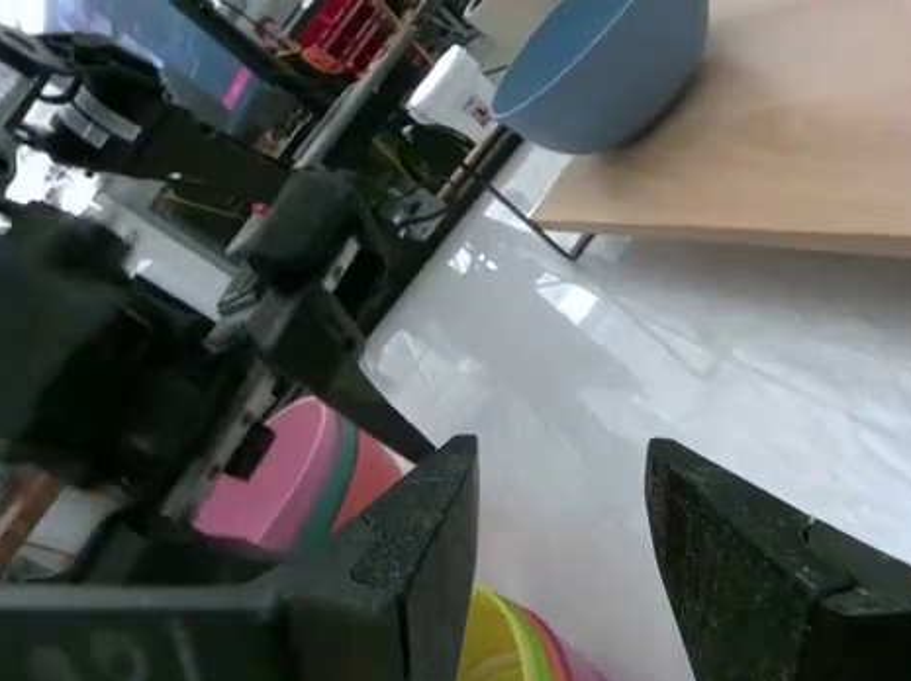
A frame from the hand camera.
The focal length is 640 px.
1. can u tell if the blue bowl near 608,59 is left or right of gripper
Right.
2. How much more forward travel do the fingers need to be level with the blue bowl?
0.262 m.
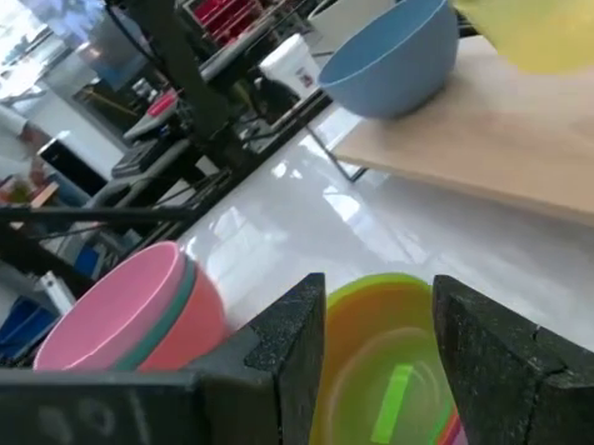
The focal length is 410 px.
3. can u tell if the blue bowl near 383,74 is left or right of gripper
Right.
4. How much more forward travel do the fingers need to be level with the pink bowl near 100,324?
0.237 m.
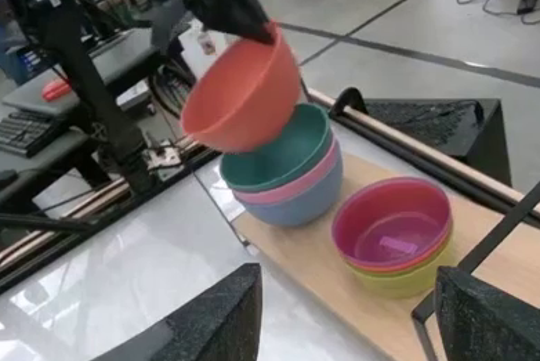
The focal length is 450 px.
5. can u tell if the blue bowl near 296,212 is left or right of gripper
Left.
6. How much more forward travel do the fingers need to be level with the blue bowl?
0.404 m.
